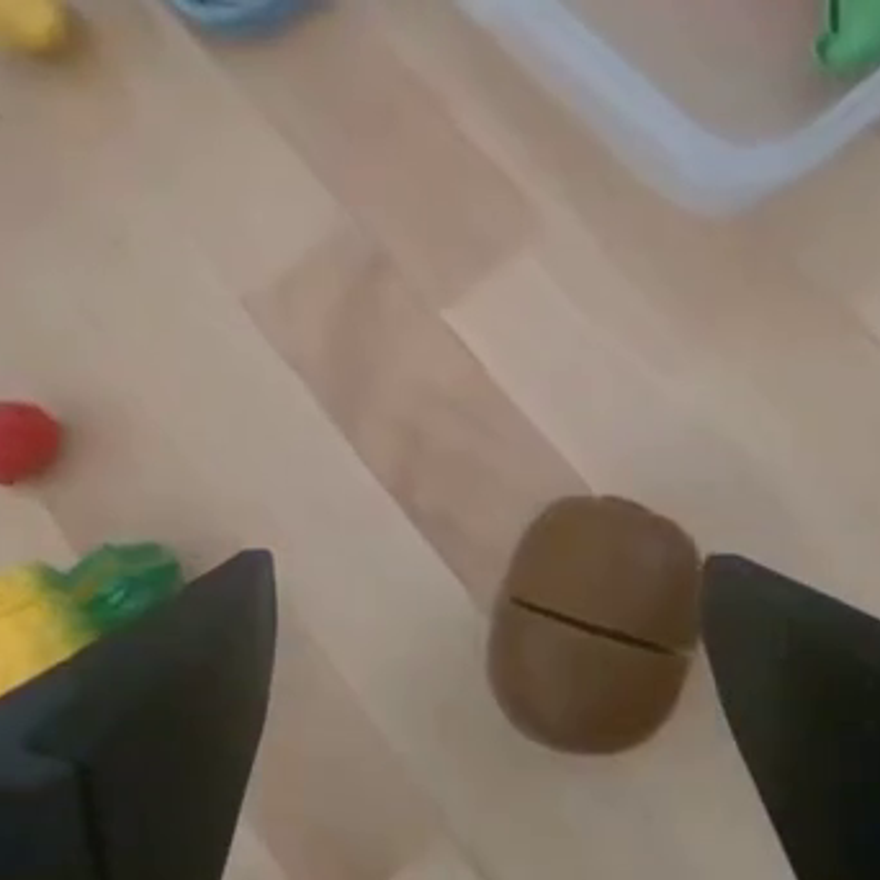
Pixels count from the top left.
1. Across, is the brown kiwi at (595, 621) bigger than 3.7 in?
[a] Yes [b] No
[b] No
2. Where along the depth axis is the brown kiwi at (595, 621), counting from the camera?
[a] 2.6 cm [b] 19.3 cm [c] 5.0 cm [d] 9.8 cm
[b] 19.3 cm
